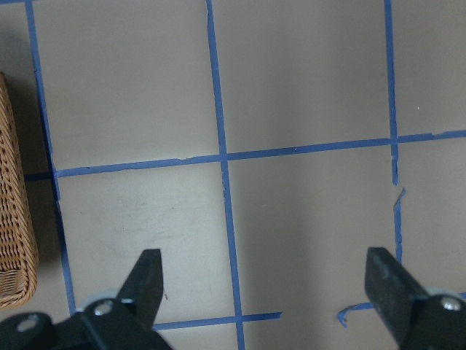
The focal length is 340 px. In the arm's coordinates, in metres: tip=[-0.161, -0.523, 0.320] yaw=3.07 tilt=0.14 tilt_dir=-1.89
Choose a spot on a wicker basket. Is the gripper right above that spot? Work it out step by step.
Wicker basket: at (18, 248)
Where the gripper would land: (245, 185)
Error right in the image ≈ -0.313 m
Error up in the image ≈ -0.081 m
Image right, in the arm's axes = (cos(yaw), sin(yaw)) = (cos(3.07), sin(3.07)) = (-0.997, 0.072)
Image up, in the arm's axes = (-sin(yaw), cos(yaw)) = (-0.072, -0.997)
Move = error right × image right + error up × image up = -0.313 × (-0.997, 0.072) + (-0.081) × (-0.072, -0.997) = (0.318, 0.058) m
New position = tip + move = (-0.161, -0.523) + (0.318, 0.058) = (0.157, -0.465) m
Length of the move = √(0.318² + 0.058²) = 0.323 m
Lined up (within 0.02 m)? 0.323 ≥ 0.02, so no
